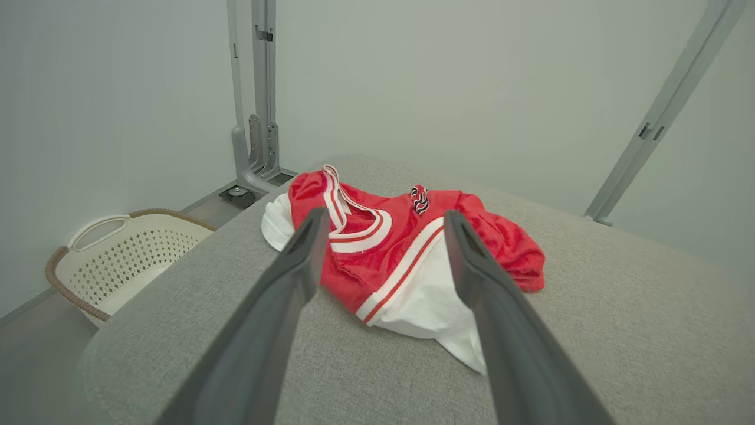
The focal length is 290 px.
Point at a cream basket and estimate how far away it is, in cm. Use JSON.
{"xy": [118, 260], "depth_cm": 55.7}
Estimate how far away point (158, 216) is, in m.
0.588
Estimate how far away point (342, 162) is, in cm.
49.4
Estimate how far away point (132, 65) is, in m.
0.491
